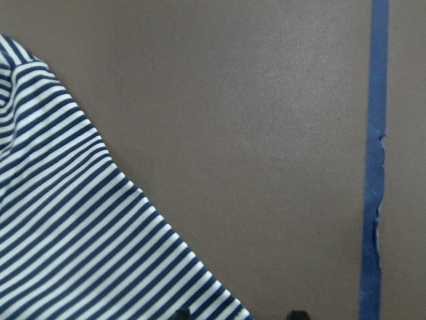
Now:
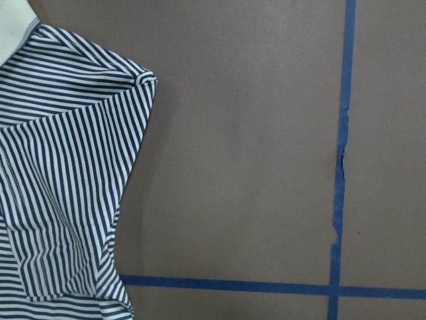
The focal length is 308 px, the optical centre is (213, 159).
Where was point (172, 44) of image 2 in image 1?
[91, 26]
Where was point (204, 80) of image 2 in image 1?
[135, 81]
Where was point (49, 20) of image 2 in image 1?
out of view
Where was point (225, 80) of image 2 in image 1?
[169, 82]
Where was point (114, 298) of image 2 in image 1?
out of view
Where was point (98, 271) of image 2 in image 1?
out of view
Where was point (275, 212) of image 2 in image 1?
out of view
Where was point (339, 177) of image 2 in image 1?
[371, 266]
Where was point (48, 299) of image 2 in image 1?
out of view
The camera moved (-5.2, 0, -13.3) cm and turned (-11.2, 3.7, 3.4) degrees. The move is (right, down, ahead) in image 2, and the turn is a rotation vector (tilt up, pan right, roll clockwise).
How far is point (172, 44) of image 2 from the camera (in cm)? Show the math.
Match in image 1: (91, 26)
Lens distortion: small
With the camera's turn undone = (91, 26) rotated by (11.2, -3.7, -3.4) degrees = (41, -49)
Disparity in x = 41 - 172 = -131 px
Pixels from centre = 41 - 213 = -172 px
Depth = (focal length * move right - pixels from centre * move ahead) / disparity = (308 * (-5.2) - (-172) * (-13.3)) / (-131) = (-1601.6 - 2287.6) / (-131) = -3889.2 / (-131) = 29.7 cm
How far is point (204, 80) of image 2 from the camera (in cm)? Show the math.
Match in image 1: (135, 81)
Lens distortion: small
With the camera's turn undone = (135, 81) rotated by (11.2, -3.7, -3.4) degrees = (100, 16)
Disparity in x = 100 - 204 = -104 px
Pixels from centre = 100 - 213 = -113 px
Depth = (focal length * move right - pixels from centre * move ahead) / disparity = (308 * (-5.2) - (-113) * (-13.3)) / (-104) = (-1601.6 - 1502.9) / (-104) = -3104.5 / (-104) = 29.9 cm
